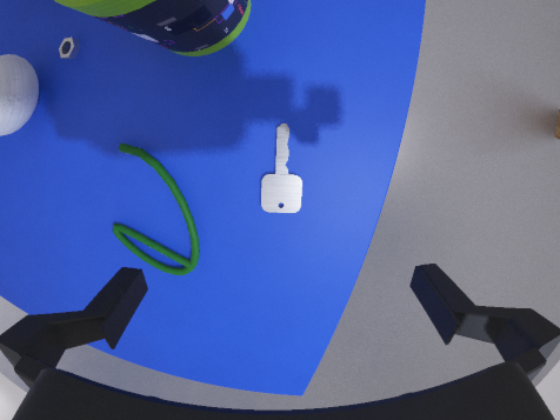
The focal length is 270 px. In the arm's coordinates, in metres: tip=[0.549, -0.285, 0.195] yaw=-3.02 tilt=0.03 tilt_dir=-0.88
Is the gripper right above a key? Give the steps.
Key: at (281, 180)
Spot straight below the gripper: (280, 191)
Gap right in the image ≈ 0.001 m
Gap up in the image ≈ 0.007 m
Image right, in the arm's axes = (cos(yaw), sin(yaw)) = (cos(-3.02), sin(-3.02)) = (-0.993, -0.121)
Image up, in the arm's axes = (-sin(yaw), cos(yaw)) = (0.121, -0.993)
Move = gap right · image right + gap up · image up = 0.001 · (-0.993, -0.121) + 0.007 · (0.121, -0.993) = (0.000, -0.007) m
New position = tip + move = (0.549, -0.285) + (0.000, -0.007) = (0.549, -0.292) m
Length of the move = √(0.000² + (-0.007)²) = 0.007 m
Lined up (within 0.02 m)? 0.007 < 0.02, so yes
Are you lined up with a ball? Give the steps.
Ball: at (10, 94)
Spot straight below the gripper: (280, 191)
Gap right in the image ≈ -0.192 m
Gap up in the image ≈ 0.089 m
Image right, in the arm's axes = (cos(yaw), sin(yaw)) = (cos(-3.02), sin(-3.02)) = (-0.993, -0.121)
Image up, in the arm's axes = (-sin(yaw), cos(yaw)) = (0.121, -0.993)
Move = gap right · image right + gap up · image up = -0.192 · (-0.993, -0.121) + 0.089 · (0.121, -0.993) = (0.201, -0.065) m
New position = tip + move = (0.549, -0.285) + (0.201, -0.065) = (0.750, -0.350) m
Length of the move = √(0.201² + (-0.065)²) = 0.211 m
Lined up (within 0.02 m)? 0.211 ≥ 0.02, so no
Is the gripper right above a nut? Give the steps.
Nut: at (66, 47)
Spot straight below the gripper: (280, 191)
Gap right in the image ≈ -0.169 m
Gap up in the image ≈ 0.121 m
Image right, in the arm's axes = (cos(yaw), sin(yaw)) = (cos(-3.02), sin(-3.02)) = (-0.993, -0.121)
Image up, in the arm's axes = (-sin(yaw), cos(yaw)) = (0.121, -0.993)
Move = gap right · image right + gap up · image up = -0.169 · (-0.993, -0.121) + 0.121 · (0.121, -0.993) = (0.182, -0.100) m
New position = tip + move = (0.549, -0.285) + (0.182, -0.100) = (0.731, -0.385) m
Length of the move = √(0.182² + (-0.100)²) = 0.208 m
Lined up (within 0.02 m)? 0.208 ≥ 0.02, so no
